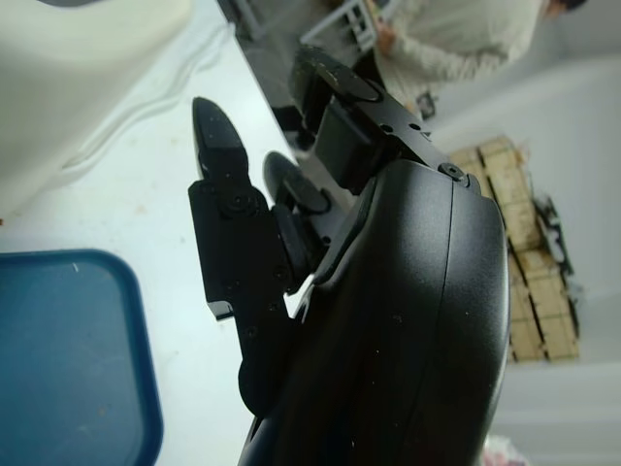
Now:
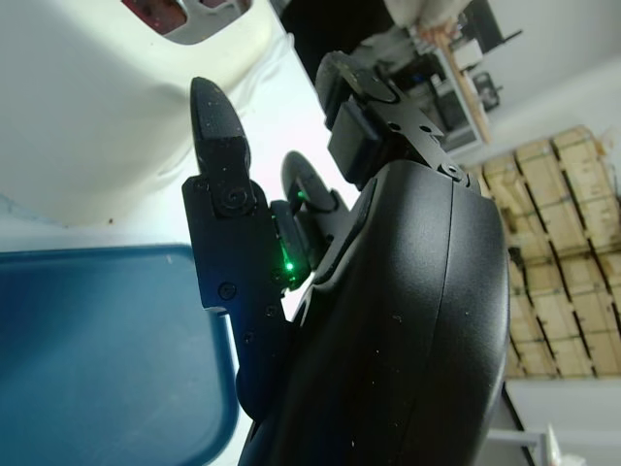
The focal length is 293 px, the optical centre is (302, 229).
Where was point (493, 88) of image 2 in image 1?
[430, 99]
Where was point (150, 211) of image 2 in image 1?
[53, 210]
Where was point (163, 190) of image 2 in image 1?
[70, 186]
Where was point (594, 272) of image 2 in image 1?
[513, 267]
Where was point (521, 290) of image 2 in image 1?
hidden
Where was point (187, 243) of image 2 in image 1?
[102, 248]
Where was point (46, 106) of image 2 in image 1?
out of view
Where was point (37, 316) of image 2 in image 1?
out of view
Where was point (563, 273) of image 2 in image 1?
hidden
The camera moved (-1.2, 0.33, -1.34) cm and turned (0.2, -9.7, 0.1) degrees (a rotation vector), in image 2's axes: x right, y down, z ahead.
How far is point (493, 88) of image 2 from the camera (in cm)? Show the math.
Match in image 1: (430, 99)
Lens distortion: small
With the camera's turn undone = (430, 99) rotated by (-0.2, 9.7, -0.1) degrees = (494, 88)
Disparity in x = 494 - 493 = 1 px, too small to triangulate
Depth: about 273.2 cm
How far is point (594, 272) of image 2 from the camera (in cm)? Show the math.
Match in image 1: (513, 267)
Lens distortion: too large to triangulate
Depth: about 227.6 cm
